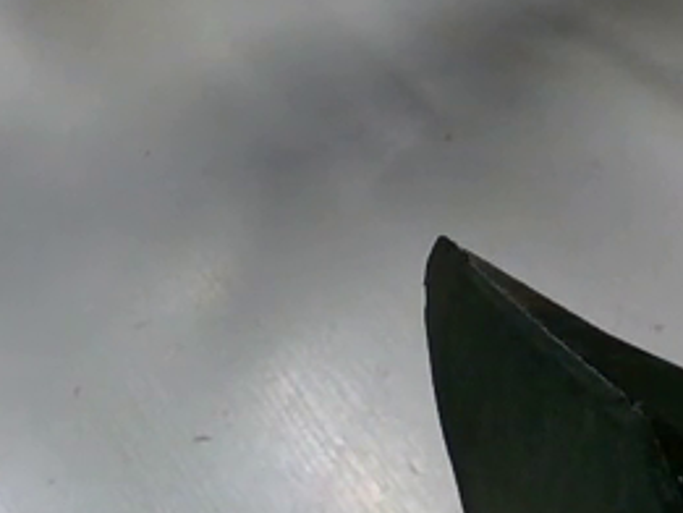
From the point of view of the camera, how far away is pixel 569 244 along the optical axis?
454 millimetres

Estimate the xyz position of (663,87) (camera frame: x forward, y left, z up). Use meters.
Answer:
(0.494, -0.145, 0.078)

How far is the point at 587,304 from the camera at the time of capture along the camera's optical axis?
44.0cm

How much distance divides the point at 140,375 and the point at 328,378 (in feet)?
0.258

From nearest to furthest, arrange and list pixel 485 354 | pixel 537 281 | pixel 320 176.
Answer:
pixel 485 354
pixel 537 281
pixel 320 176

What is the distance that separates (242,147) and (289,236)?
0.185 ft

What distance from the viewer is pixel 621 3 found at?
1.712 feet

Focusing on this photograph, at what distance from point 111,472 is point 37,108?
201 mm

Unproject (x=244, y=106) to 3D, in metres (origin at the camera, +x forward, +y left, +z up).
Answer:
(0.505, 0.048, 0.074)

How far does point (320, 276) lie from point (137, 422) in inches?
3.93

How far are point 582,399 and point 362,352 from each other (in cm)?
33.9

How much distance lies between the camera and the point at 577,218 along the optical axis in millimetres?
461

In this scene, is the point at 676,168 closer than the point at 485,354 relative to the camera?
No

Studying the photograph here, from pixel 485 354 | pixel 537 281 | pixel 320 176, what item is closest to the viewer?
pixel 485 354

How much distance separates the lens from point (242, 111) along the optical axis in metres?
0.503

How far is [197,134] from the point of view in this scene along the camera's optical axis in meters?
0.498

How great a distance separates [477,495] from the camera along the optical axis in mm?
131

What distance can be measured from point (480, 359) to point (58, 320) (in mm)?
352

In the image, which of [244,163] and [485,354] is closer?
[485,354]

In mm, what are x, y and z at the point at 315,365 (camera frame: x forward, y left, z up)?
(432, 12, -44)

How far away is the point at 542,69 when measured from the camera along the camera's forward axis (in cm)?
50.4

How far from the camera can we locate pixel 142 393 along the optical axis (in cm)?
42.9
